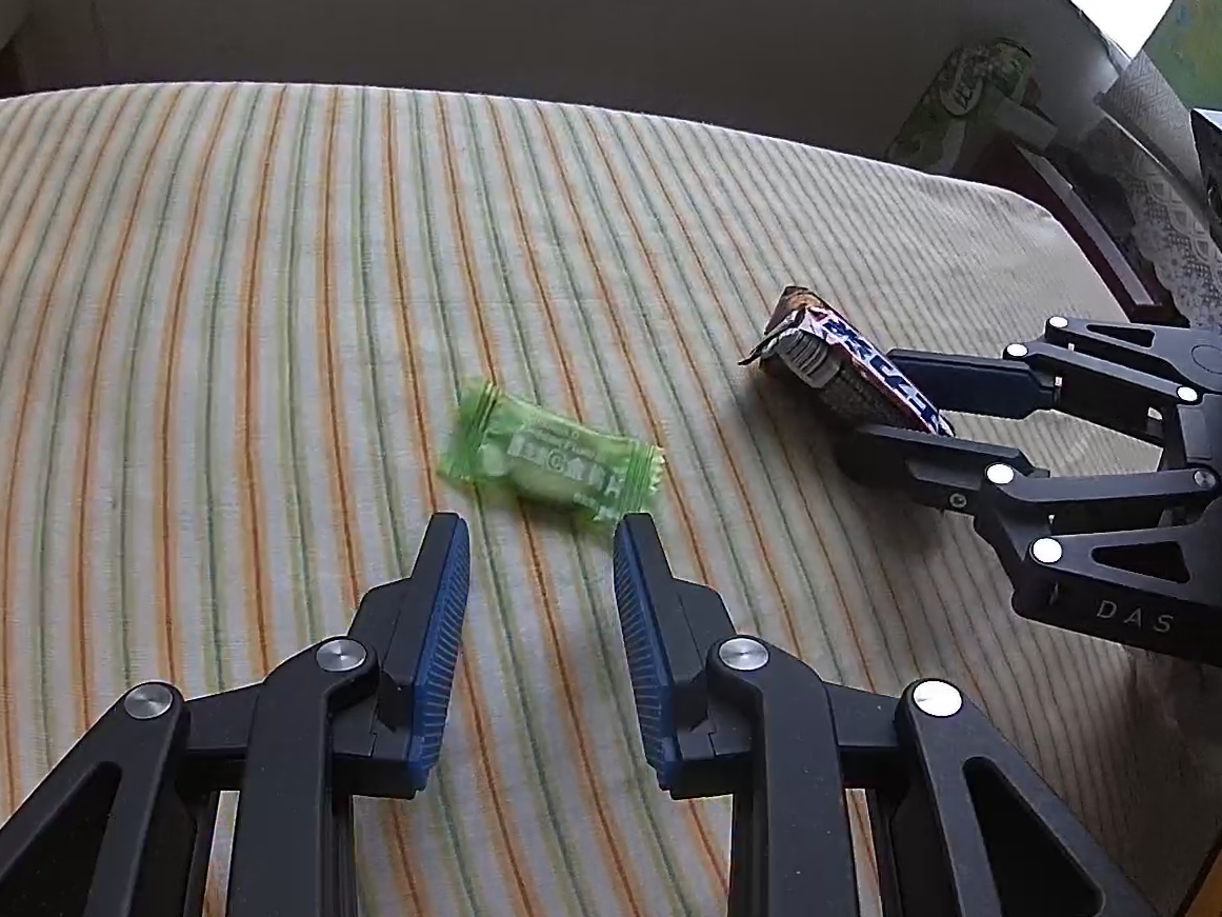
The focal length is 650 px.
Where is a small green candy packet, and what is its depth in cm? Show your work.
Location: (547, 460)
Opposite edges: (452, 428), (657, 490)
Apparent span = sqrt((657 - 452)^2 + (490 - 428)^2) = 214 px
True span ≈ 4.8 cm
Depth = focal length * true span / apparent span = 650 * 4.8 / 214 = 14.6 cm
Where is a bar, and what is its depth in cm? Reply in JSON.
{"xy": [853, 365], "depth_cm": 16.1}
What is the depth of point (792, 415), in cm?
17.6
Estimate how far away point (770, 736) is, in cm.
6.2
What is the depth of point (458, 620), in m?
0.105
